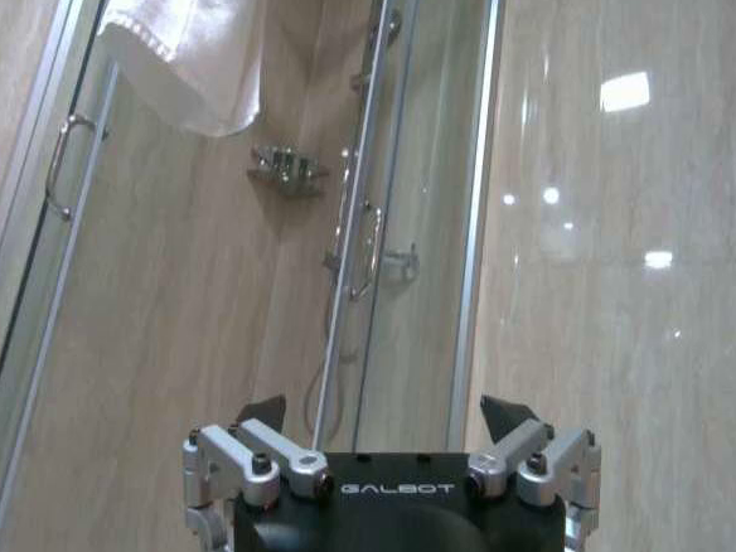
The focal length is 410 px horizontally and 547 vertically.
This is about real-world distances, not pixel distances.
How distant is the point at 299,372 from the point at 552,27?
111.4 centimetres

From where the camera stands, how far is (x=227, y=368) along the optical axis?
149.7cm

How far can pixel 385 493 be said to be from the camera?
4.94 inches

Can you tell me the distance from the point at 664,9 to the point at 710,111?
236mm

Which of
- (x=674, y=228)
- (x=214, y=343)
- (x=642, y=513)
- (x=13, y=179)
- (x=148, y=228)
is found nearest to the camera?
(x=642, y=513)

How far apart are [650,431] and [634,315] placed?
0.579ft

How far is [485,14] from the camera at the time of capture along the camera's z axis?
1.21 m

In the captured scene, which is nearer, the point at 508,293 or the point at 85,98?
the point at 85,98

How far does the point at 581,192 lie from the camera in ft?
3.23

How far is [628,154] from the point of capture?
3.091ft

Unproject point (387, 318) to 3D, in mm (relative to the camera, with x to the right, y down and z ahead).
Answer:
(61, 96, 1245)

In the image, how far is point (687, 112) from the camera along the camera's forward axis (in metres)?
0.89

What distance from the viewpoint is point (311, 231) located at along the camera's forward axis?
1.57 m

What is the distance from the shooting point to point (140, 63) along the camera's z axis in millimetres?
622

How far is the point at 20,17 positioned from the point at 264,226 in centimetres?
83.5

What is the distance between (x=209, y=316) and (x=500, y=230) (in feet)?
3.30

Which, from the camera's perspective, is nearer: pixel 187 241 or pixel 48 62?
pixel 48 62

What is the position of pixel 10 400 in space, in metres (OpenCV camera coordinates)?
(-0.641, 0.167, 0.726)

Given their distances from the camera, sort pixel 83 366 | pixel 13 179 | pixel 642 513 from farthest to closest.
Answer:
pixel 83 366
pixel 13 179
pixel 642 513

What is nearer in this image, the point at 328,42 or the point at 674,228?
the point at 674,228

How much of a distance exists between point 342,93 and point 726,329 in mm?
1324

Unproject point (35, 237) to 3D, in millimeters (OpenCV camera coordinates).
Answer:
(-622, -54, 757)

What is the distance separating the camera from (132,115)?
1.27 m
